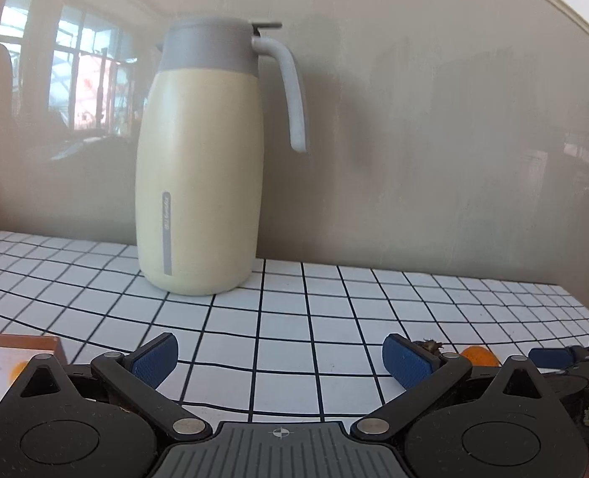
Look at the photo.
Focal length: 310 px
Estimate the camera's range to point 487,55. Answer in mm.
349mm
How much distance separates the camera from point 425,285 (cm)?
39.1cm
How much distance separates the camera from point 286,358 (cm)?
23.8cm
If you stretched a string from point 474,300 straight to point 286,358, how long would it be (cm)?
27.8cm
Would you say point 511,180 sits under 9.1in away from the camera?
no
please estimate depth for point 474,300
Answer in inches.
14.4in
